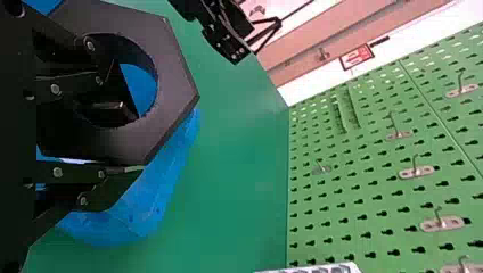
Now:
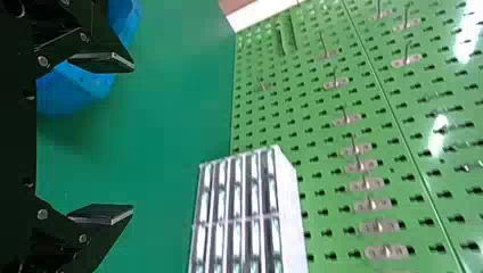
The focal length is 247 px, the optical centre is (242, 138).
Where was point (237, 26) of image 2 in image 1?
[290, 100]
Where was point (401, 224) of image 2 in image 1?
out of view
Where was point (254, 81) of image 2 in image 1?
[312, 162]
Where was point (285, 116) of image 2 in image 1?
[353, 209]
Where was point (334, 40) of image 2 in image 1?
[405, 118]
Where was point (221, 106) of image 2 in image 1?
[277, 192]
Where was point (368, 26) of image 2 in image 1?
[449, 103]
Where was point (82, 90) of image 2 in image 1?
[130, 229]
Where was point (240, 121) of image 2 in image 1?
[298, 209]
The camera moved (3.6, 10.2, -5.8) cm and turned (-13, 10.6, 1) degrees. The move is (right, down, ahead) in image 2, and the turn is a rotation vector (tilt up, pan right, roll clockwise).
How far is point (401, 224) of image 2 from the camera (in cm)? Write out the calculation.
Same point in image 1: out of view, so can't triangulate
Depth by eye ≈ 51.8 cm
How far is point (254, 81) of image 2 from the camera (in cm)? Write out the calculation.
Same point in image 1: (312, 162)
Lens distortion: small
Without the rotation = (312, 162) rotated by (13, -10.6, -1) degrees = (264, 105)
Parallax in y = 105 - 81 = 24 px
Pixels from centre = 105 - 138 = -33 px
Depth = (focal length · move down - pixels from centre · move ahead) / parallax = (247 · 10.2 - (-33) · (-5.8)) / 24 = (2519.4 - 191.4) / 24 = 2328 / 24 = 97.0 cm
